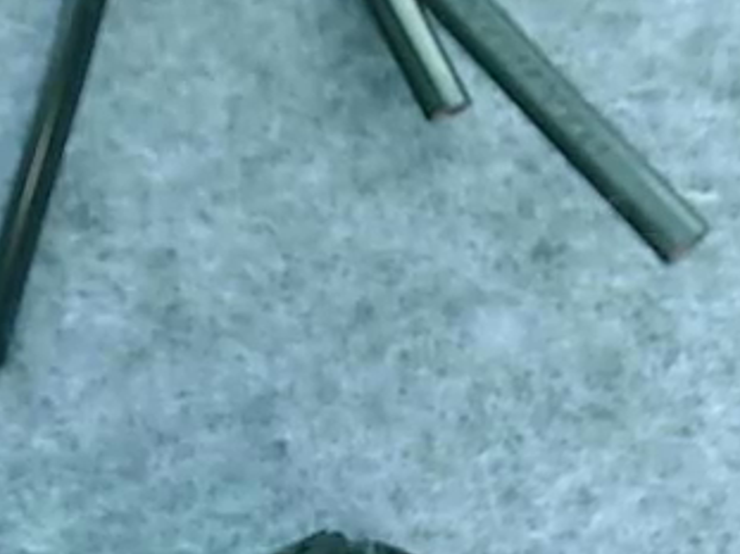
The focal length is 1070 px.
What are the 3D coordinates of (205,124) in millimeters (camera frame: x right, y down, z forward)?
(-18, -17, 122)

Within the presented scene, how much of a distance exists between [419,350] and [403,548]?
23 mm

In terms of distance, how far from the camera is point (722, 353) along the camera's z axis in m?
0.124

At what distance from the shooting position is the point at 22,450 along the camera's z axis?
120 millimetres

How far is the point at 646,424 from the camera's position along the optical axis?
123mm

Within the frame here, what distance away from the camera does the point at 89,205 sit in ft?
0.398

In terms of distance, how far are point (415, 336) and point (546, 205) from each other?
21 mm

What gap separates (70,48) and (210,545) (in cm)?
5.6

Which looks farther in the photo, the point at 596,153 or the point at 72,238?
the point at 72,238

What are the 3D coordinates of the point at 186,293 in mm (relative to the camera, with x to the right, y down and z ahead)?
(-20, 2, 121)

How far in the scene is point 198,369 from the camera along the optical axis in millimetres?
121

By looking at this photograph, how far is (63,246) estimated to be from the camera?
12.1cm

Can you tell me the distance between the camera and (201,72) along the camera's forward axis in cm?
12.2

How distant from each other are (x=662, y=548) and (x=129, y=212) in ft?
0.237

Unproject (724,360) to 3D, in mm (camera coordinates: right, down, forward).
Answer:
(42, 10, 124)

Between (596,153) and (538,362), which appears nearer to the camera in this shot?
(596,153)

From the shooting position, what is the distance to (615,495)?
0.123 metres

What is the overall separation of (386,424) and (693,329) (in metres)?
0.038

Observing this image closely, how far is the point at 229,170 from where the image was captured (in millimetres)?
122

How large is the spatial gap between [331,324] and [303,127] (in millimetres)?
22
